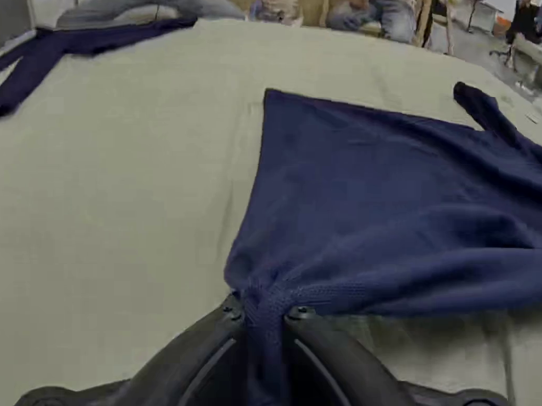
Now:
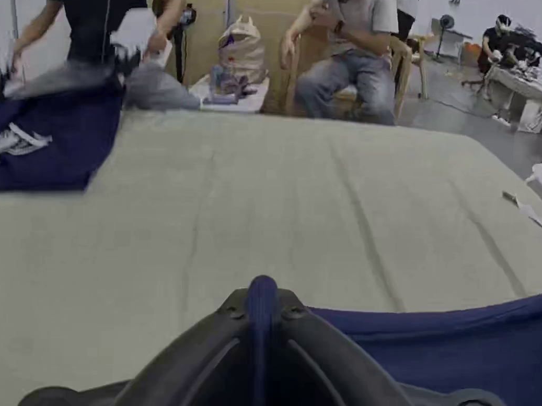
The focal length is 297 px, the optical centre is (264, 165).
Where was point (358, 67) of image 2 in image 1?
[383, 7]
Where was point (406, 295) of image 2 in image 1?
[408, 110]
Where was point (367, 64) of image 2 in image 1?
[391, 5]
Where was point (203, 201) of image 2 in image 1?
[255, 56]
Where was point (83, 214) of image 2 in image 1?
[160, 60]
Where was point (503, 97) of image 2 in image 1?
[527, 68]
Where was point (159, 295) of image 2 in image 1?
[225, 88]
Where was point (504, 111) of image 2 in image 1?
[528, 81]
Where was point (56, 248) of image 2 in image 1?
[140, 73]
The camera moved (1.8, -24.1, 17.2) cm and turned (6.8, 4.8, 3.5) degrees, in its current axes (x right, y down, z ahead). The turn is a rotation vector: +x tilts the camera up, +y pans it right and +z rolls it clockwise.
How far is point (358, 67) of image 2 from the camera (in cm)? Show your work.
Match in image 1: (383, 7)
Lens distortion: too large to triangulate
Estimated depth ≈ 133.1 cm
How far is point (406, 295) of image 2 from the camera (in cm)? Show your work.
Match in image 1: (408, 110)
Lens distortion: too large to triangulate
Estimated depth ≈ 36.8 cm
